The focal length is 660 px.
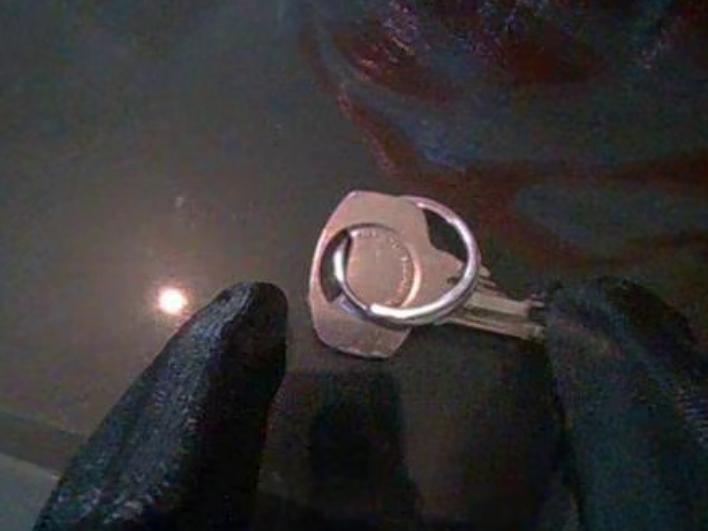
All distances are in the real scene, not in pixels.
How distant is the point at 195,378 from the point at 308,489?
45 millimetres

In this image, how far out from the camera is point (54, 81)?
0.15m

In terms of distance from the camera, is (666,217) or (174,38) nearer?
(666,217)

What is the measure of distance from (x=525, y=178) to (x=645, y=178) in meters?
0.02

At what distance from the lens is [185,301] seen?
0.13 metres

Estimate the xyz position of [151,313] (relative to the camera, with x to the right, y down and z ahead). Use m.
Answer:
(-0.040, 0.009, 0.129)

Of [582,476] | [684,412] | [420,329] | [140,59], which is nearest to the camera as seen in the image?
[684,412]

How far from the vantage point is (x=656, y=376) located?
0.239ft

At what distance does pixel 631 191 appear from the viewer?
0.12 metres

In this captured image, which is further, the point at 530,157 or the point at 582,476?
the point at 530,157

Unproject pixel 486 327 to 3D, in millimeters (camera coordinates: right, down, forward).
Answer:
(23, 11, 112)

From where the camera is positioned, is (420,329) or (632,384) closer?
(632,384)

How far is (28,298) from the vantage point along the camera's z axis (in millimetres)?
134

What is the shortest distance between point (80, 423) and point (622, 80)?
0.409 feet

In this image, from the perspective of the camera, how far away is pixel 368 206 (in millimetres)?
119

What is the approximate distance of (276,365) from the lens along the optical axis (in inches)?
3.91

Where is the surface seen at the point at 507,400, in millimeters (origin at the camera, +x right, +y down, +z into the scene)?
(26, 23, 111)

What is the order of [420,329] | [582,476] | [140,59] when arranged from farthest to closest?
[140,59] → [420,329] → [582,476]

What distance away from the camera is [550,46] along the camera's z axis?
0.436ft

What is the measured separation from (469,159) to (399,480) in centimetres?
6.2

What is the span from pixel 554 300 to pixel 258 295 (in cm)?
4.4

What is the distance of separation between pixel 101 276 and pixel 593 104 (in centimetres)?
10.5

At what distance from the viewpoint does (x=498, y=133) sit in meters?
0.13
